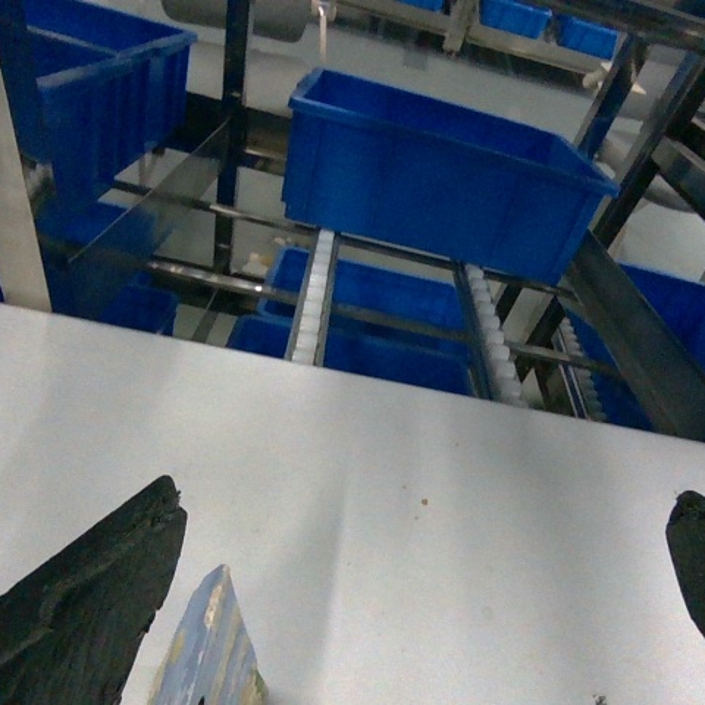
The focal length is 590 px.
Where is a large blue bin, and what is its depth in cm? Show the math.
Pixel: (389, 165)
Edges: (289, 139), (593, 215)
Span in the image = √((593 − 289)² + (215 − 139)²) = 313 px
Real span ≈ 43.8 cm
Distance = focal length × real span / span in the image = 590 × 43.8 / 313 = 82.6 cm
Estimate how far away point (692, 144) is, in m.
0.947
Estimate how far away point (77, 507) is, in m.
0.365
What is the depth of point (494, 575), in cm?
39.5
